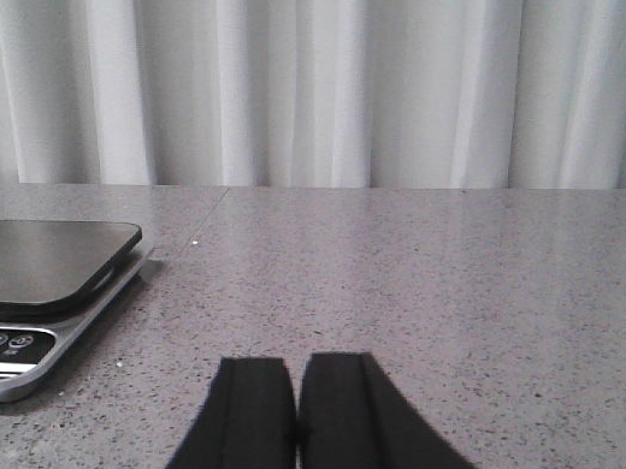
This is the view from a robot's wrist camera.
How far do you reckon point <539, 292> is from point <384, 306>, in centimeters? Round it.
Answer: ~12 centimeters
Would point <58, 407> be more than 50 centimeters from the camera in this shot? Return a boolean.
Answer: false
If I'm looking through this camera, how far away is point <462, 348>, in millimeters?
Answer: Around 370 millimeters.
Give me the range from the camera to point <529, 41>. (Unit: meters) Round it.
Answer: The depth is 0.69 meters.
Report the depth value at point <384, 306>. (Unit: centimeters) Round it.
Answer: The camera is 42 centimeters from point <384, 306>.
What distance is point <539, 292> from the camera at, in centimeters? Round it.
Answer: Its depth is about 45 centimeters.
